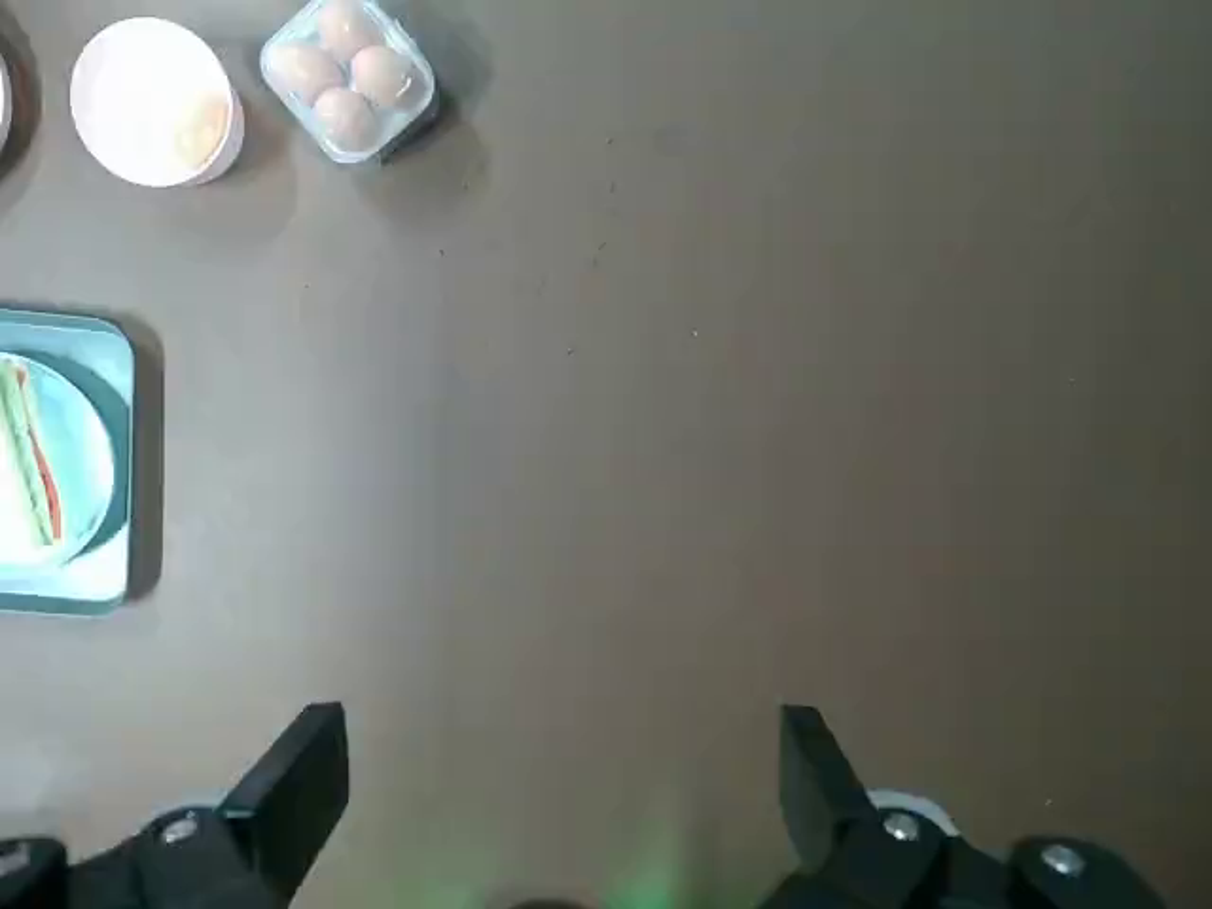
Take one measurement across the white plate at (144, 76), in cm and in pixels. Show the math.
Actual span ~ 11.9 cm
Edge pixels: (71, 102), (237, 102)
Span in pixels = 237 - 71 = 166 px
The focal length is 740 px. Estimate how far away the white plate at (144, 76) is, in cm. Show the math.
Distance = focal length * actual span / span in pixels = 740 * 11.9 / 166 = 53.0 cm
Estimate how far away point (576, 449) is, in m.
0.617
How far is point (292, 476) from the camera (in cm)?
61.7
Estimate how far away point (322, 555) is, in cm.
62.5
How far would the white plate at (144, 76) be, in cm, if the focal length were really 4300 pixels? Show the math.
Distance = focal length * actual span / span in pixels = 4300 * 11.9 / 166 = 308.3 cm
